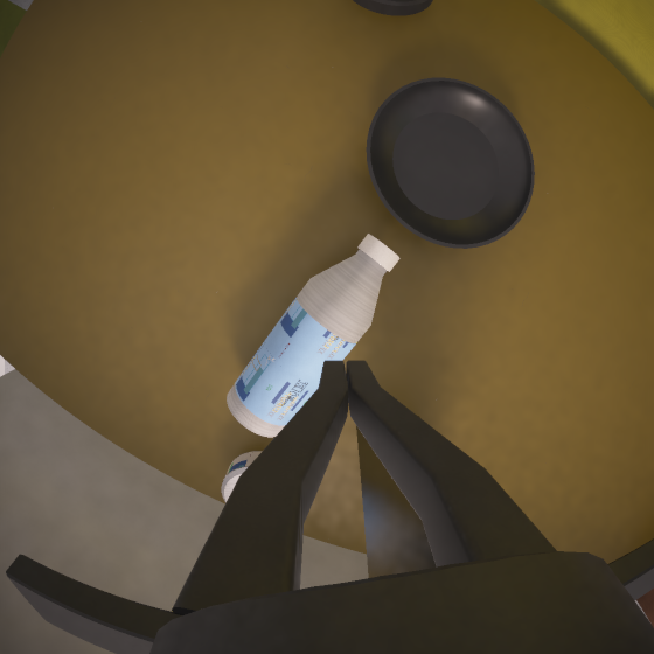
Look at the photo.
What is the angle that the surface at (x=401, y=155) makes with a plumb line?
90°
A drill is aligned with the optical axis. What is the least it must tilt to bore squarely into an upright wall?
75°
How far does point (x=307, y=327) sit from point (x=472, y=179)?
18.5 cm
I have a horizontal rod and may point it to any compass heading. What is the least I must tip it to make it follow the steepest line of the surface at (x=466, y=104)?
43°
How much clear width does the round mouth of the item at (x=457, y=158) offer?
13.7 cm
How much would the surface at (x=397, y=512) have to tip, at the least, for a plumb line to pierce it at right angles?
90°
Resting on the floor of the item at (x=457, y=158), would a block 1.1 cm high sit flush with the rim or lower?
yes
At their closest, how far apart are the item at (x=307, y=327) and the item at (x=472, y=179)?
2.1 cm
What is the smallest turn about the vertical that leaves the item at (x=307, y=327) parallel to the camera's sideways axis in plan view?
53°
